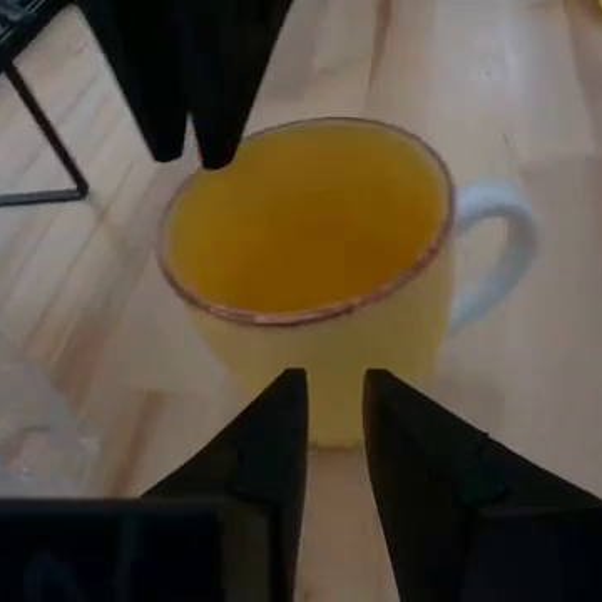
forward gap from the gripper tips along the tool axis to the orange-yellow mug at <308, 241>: 9.1 cm
